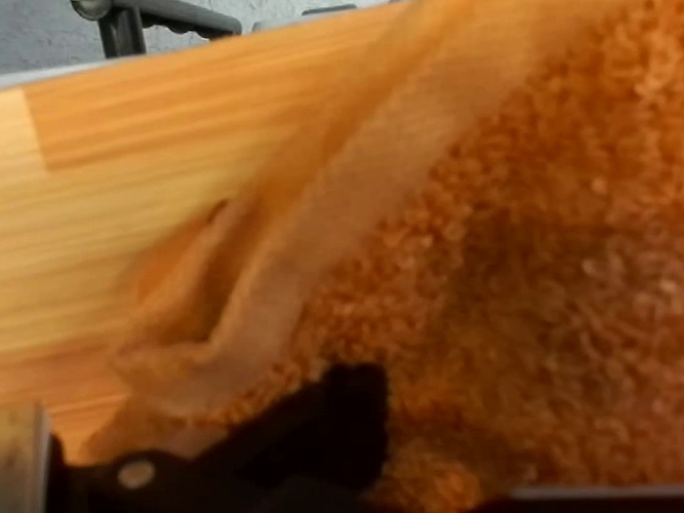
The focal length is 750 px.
The range from the camera to the spot at pixel (362, 314) is 0.13m.
distance from the spot at pixel (520, 253) to the spot at pixel (362, 314) is roughly 0.03m
Going straight from the spot at pixel (288, 390) to the spot at pixel (594, 418) covers 0.05m.
